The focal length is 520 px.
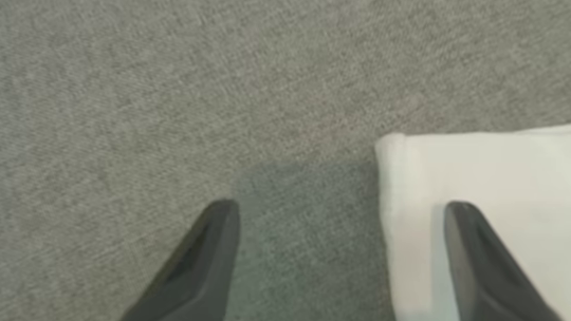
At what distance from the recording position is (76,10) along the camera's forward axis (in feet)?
0.48

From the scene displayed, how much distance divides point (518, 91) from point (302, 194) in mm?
61

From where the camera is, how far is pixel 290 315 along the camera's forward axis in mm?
118

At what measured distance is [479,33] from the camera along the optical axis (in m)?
0.13

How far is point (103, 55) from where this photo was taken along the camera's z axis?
0.459 ft

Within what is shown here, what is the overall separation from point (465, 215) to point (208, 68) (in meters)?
0.07

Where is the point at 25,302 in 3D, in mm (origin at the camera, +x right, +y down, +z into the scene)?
(-61, 33, 123)

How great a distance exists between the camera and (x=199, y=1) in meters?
0.14

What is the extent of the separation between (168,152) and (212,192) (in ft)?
0.05

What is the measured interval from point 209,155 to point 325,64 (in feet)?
0.12

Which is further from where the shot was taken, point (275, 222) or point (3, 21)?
point (3, 21)

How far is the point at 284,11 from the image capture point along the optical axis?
139 mm

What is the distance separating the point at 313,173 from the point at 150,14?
0.06 metres

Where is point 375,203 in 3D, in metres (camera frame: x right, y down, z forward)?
(0.022, 0.010, 0.123)

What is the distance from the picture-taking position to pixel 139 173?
12.9cm

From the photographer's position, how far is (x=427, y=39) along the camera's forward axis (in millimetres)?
133

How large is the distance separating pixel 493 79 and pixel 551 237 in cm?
4.2

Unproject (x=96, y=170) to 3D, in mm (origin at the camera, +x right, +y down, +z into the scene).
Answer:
(-46, 3, 130)

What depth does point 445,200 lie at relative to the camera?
0.396 feet

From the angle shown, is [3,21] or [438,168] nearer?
[438,168]

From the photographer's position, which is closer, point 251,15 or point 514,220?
point 514,220
